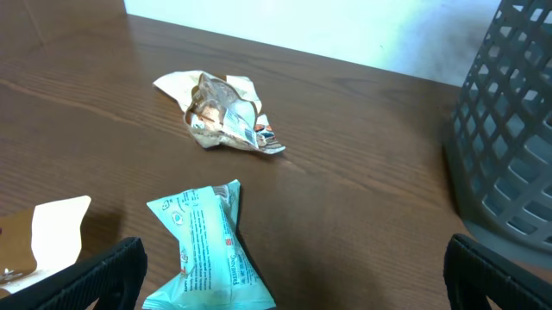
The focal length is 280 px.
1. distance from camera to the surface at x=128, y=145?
Approx. 0.332 m
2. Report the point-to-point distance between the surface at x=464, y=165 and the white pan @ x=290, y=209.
Not in view
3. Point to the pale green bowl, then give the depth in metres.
Not visible
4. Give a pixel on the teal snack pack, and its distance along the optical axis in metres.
x=211, y=251, 0.203 m
